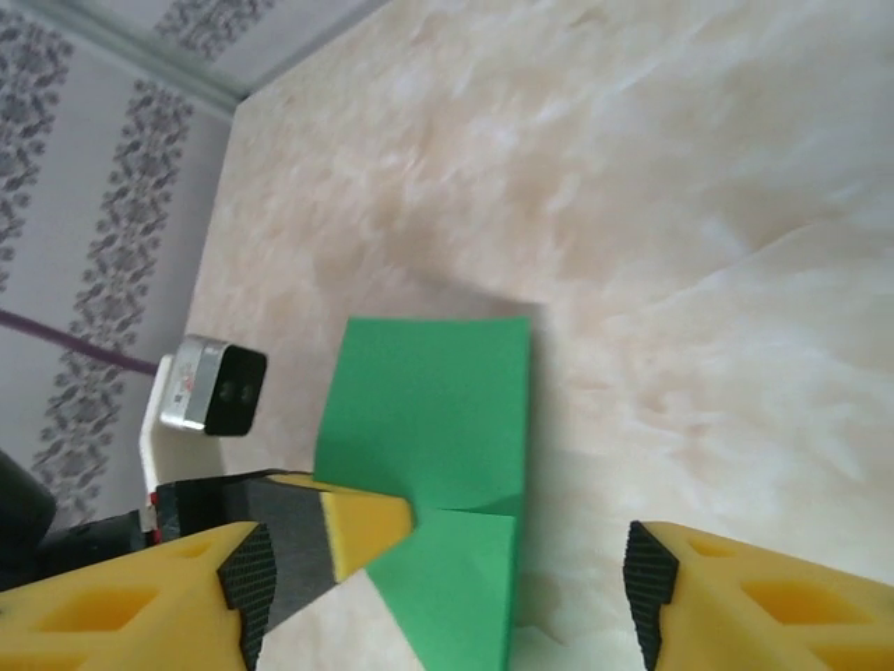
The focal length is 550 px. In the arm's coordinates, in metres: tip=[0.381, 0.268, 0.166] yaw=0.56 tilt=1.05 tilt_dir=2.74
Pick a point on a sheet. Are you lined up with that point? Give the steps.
Sheet: pixel (433, 406)
Going straight down, the gripper lands at: (753, 537)
Offset right in the image ≈ -0.115 m
Offset up in the image ≈ 0.059 m
Image right, in the arm's axes = (cos(yaw), sin(yaw)) = (cos(0.56), sin(0.56)) = (0.847, 0.531)
Image up, in the arm's axes = (-sin(yaw), cos(yaw)) = (-0.531, 0.847)
Move = offset right · image right + offset up · image up = -0.115 · (0.847, 0.531) + 0.059 · (-0.531, 0.847) = (-0.129, -0.011) m
Goal = tip + move = (0.381, 0.268) + (-0.129, -0.011) = (0.252, 0.257) m
Length of the move = √((-0.129)² + (-0.011)²) = 0.129 m
Lined up (within 0.02 m)? 0.129 ≥ 0.02, so no
